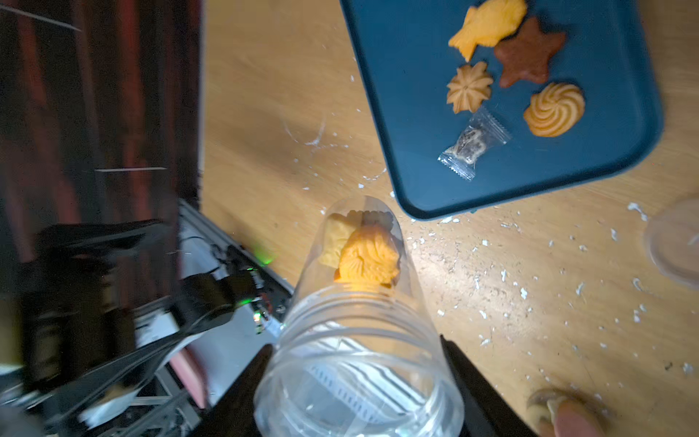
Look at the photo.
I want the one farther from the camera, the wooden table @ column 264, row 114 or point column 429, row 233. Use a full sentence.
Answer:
Between the wooden table @ column 264, row 114 and point column 429, row 233, the one lying at greater depth is the wooden table @ column 264, row 114.
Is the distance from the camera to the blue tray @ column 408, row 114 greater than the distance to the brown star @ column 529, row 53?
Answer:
Yes.
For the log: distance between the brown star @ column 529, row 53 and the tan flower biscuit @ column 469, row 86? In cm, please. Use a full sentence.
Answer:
The brown star @ column 529, row 53 and the tan flower biscuit @ column 469, row 86 are 4.9 centimetres apart.
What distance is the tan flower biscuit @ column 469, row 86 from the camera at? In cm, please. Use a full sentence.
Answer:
The tan flower biscuit @ column 469, row 86 is at a depth of 24.0 centimetres.
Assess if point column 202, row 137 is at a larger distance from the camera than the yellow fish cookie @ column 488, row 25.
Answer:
Yes.
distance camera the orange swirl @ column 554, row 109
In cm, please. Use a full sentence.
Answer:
The z-distance from the camera to the orange swirl @ column 554, row 109 is 20.9 centimetres.
